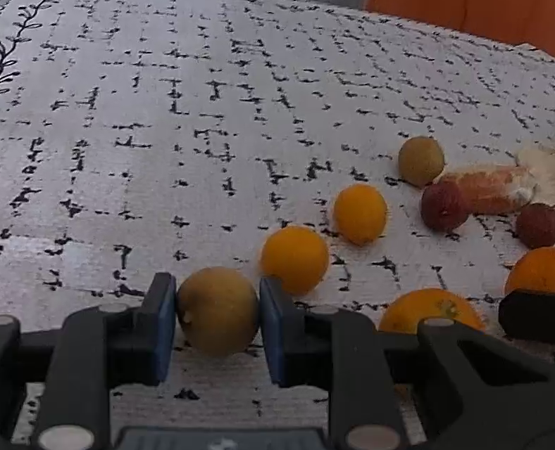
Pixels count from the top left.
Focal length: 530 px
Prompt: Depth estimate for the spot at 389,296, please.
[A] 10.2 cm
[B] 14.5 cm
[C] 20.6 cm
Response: [C]

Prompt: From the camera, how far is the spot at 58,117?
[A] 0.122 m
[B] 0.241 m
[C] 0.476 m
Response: [B]

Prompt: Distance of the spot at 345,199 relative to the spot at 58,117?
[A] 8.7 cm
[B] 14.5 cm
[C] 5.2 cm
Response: [B]

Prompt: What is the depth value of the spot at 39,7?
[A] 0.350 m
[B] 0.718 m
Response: [A]

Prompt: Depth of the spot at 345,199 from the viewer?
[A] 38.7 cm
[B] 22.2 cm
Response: [B]

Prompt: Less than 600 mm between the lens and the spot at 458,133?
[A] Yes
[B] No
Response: [A]

